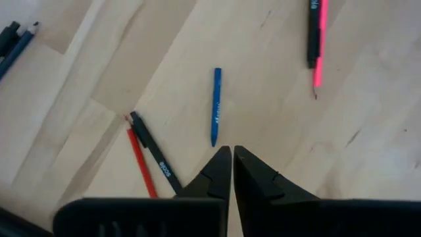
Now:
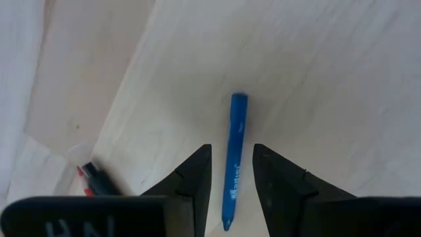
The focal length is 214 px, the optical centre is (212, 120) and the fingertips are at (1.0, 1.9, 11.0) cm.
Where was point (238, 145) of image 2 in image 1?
[218, 92]
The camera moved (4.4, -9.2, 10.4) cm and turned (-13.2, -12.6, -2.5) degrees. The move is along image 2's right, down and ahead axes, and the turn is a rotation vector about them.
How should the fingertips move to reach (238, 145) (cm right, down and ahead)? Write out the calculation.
Match in image 1: (218, 92)
Lens distortion: small
With the camera's turn undone = (218, 92) rotated by (13.2, 12.6, 2.5) degrees = (271, 39)
Parallax in y = 39 − 145 = -106 px
Pixels from centre = 39 − 120 = -81 px
Depth = (focal length × move down − pixels from centre × move ahead) / parallax = (214 × (-9.2) − (-81) × 10.4) / (-106) = (-1968.8 − (-842.4)) / (-106) = -1126.4 / (-106) = 10.6 cm
Right of the camera = (x − centre x) × depth / focal length = (238 − 212) × 10.6 / 214 = 1.3 cm
Down from the camera = (y − centre y) × depth / focal length = (145 − 120) × 10.6 / 214 = 1.2 cm
From the fingertips = (right, down, depth) − fingertips = (1.3, 1.2, 10.6) − (1.0, 1.9, 11.0) = (0.3, -0.7, -0.4) cm
Would closing now pinch that exact spot? yes
